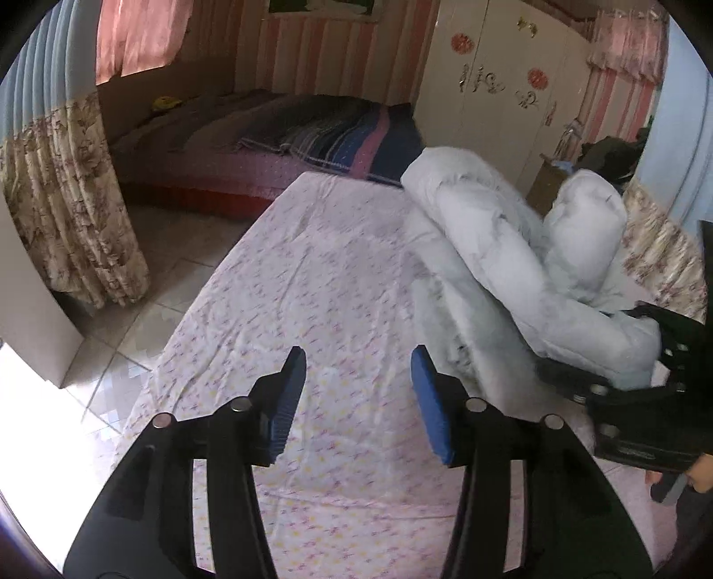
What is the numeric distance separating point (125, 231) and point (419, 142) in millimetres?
1655

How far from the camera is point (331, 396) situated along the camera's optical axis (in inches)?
7.97

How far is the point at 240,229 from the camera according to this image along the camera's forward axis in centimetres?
139.2

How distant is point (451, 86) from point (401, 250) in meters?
2.383

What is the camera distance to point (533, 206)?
5.945 feet

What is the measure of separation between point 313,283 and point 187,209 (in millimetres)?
1587

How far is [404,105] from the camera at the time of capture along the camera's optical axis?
2373 mm

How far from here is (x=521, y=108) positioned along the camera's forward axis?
1.782m

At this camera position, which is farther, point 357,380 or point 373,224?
point 373,224

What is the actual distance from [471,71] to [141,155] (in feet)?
8.524

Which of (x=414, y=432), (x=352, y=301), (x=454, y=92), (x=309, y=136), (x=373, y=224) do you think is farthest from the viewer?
(x=454, y=92)

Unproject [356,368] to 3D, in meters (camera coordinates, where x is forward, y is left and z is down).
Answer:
(0.224, 0.001, 0.069)

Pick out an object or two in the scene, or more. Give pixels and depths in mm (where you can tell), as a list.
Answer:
- white wardrobe (490, 67): 1599 mm
- tiled floor (147, 321): 909 mm
- flowered curtain (67, 201)
- white puffy jacket (490, 250)

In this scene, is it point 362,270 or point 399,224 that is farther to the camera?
point 399,224

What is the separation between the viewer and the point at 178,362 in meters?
0.193

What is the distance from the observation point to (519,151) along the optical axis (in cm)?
207.4

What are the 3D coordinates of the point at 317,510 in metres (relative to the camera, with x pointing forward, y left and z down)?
(0.138, 0.027, 0.151)

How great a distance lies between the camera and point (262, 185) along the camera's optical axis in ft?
4.146
